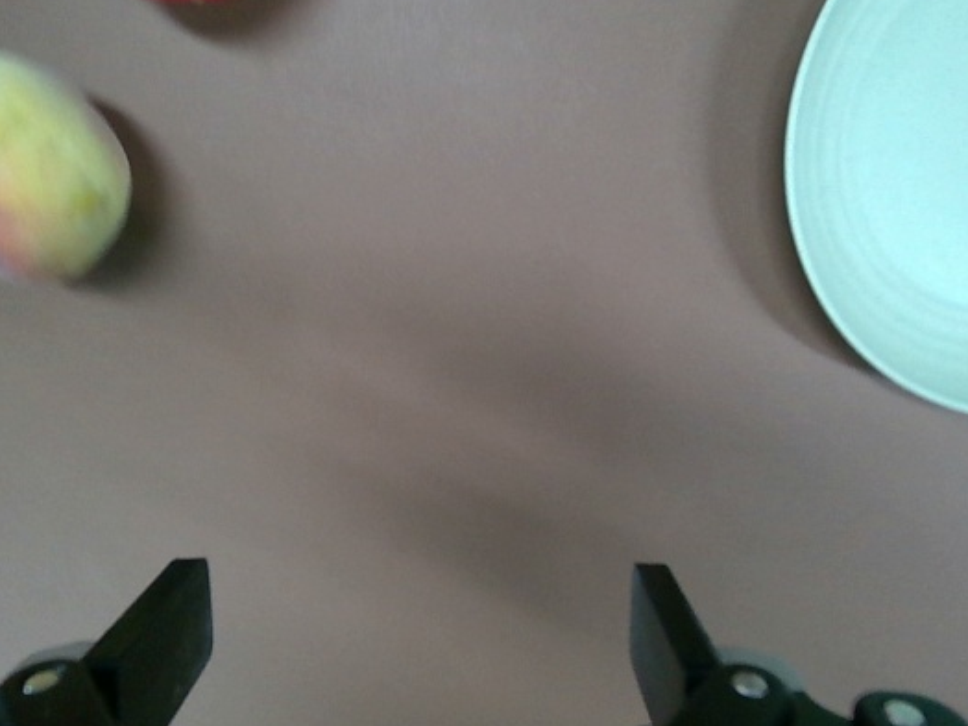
Query: State the lateral offset of the plate near (x=924, y=121) with respect to the gripper tips. (Unit: m) Round it. Positive means right.
Result: +0.19
Query: How far in the gripper's pointing direction does the plate near (x=924, y=121) lie beyond the fingertips (m)? Round it.
Result: 0.13
